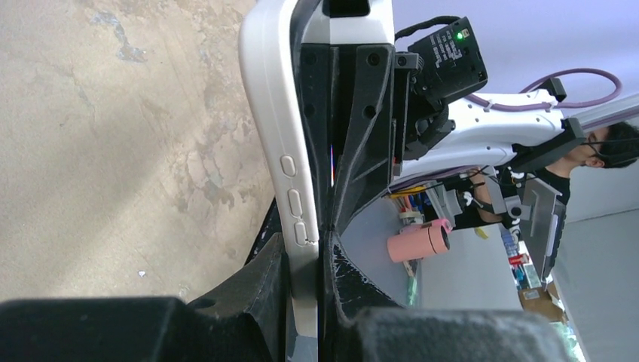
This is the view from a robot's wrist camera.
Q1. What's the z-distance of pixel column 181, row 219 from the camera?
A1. 13.1 in

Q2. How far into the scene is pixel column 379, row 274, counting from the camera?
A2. 27.9 in

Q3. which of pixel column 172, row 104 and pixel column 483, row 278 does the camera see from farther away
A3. pixel column 483, row 278

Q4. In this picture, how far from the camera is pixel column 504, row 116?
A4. 15.4 in

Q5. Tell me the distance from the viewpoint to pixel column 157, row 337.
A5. 1.3 in

